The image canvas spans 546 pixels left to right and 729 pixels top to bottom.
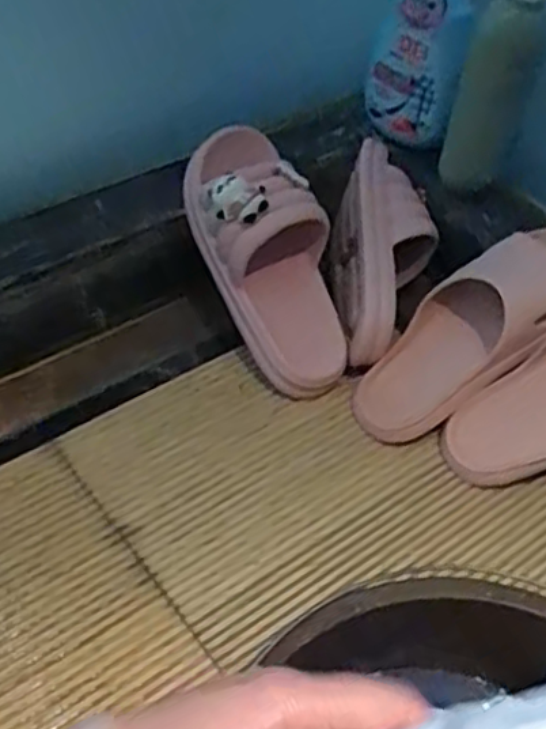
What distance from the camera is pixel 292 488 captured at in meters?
0.684

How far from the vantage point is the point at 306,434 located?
0.718m

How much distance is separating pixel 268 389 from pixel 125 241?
0.183m

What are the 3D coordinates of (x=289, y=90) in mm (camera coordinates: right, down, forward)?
(16, -257, 807)

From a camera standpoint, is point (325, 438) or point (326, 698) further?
point (325, 438)

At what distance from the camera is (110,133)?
735 millimetres

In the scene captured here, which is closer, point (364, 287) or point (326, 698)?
point (326, 698)

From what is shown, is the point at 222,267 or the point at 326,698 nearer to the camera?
the point at 326,698

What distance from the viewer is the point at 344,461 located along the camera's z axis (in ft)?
2.318

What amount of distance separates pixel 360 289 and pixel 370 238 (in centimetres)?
5.2

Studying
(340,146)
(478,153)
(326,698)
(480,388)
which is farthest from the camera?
(340,146)

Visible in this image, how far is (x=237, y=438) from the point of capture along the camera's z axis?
708 mm

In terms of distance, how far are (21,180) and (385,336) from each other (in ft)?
1.162

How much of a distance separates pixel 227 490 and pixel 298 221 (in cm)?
23.8

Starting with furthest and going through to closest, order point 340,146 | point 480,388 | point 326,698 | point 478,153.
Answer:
point 340,146, point 478,153, point 480,388, point 326,698

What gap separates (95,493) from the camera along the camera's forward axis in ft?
2.187

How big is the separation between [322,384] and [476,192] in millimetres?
239

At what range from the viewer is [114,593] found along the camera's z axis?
1.991ft

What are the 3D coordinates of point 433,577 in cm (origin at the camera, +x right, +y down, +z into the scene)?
(9.0, 11.9, 44.4)

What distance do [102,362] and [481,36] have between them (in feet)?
1.441

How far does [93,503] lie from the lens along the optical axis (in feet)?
2.160

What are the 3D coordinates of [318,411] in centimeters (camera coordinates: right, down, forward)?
(4.1, 4.3, 73.3)

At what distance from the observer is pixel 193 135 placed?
784 mm
